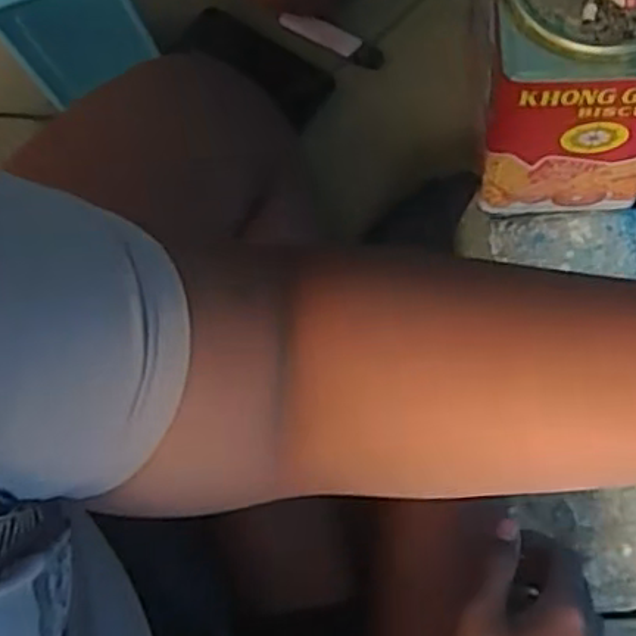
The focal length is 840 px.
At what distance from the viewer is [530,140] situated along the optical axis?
1.962 feet

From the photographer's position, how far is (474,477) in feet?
1.05

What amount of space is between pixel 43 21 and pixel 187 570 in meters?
0.45

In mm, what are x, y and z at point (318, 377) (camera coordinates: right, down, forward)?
(1, 21, 317)

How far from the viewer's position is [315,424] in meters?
0.32

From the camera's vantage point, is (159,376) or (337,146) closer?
(159,376)

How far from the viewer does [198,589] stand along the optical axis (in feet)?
1.73

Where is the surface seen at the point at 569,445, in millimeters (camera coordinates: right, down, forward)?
(86, 43, 287)

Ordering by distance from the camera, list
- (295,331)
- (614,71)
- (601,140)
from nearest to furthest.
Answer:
(295,331) < (614,71) < (601,140)

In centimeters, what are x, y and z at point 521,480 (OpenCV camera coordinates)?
(7.6, 6.0, 31.5)

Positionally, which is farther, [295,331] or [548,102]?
[548,102]

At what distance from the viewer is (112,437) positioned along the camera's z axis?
282mm

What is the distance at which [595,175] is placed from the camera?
65.2 cm

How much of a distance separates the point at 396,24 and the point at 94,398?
0.62 metres

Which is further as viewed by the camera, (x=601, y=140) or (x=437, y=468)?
(x=601, y=140)

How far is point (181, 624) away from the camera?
0.51 metres

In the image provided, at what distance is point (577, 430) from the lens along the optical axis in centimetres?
28.3

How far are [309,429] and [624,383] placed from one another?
118 millimetres

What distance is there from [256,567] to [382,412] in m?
0.35

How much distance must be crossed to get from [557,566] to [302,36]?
1.761ft

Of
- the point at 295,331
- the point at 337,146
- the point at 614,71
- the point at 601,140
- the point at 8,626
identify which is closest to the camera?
the point at 8,626

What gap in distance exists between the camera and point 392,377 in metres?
0.31

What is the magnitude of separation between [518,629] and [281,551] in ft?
0.67
